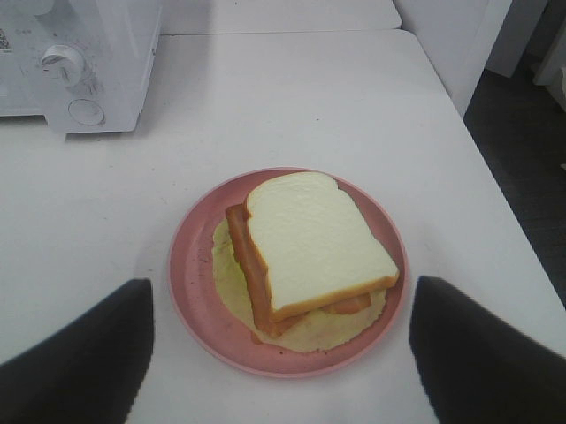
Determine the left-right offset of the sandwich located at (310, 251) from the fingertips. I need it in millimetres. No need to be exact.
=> 28 mm right
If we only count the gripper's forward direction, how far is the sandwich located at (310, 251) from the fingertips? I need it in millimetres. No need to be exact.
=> 224 mm
